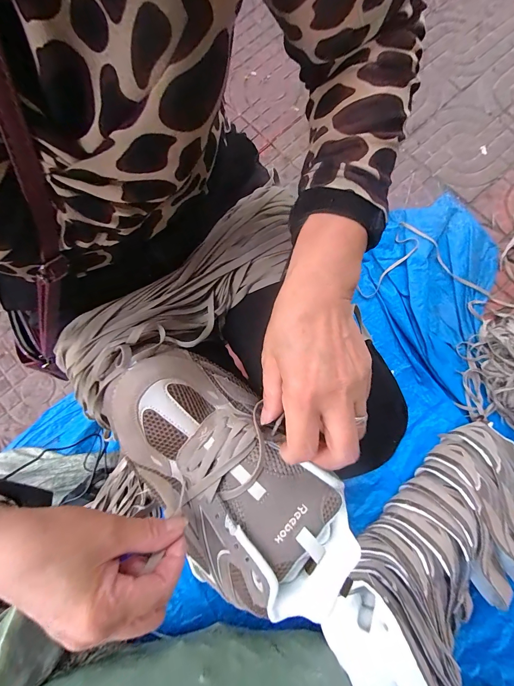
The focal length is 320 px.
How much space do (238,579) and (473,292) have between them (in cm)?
81.6

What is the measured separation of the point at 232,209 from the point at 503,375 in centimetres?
71.5

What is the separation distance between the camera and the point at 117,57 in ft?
0.485

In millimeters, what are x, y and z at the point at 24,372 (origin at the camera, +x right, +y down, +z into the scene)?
(-563, 70, 776)

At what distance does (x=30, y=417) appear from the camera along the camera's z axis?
2.463 feet

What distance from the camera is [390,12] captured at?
0.204 metres

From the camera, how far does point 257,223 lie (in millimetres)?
330

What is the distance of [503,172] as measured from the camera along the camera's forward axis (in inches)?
34.48

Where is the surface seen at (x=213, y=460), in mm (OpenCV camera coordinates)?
(-36, 97, 266)

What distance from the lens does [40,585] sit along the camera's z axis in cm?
18.4

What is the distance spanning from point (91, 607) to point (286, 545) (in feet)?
0.431

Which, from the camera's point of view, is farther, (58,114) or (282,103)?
(282,103)

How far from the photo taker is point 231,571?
25.3cm

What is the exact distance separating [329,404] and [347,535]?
155 millimetres

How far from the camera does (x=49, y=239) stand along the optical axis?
205 millimetres

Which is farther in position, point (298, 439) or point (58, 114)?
point (298, 439)

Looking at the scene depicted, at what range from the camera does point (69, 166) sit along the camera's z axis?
172 mm

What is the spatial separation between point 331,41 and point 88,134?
0.578 feet

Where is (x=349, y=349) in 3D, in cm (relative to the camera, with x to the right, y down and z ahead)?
(6.3, 0.5, 22.0)

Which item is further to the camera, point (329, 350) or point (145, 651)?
point (145, 651)

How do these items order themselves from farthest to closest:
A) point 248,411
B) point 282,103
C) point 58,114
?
point 282,103 → point 248,411 → point 58,114

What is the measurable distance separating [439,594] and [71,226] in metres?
0.708

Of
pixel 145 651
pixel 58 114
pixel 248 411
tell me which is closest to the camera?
pixel 58 114
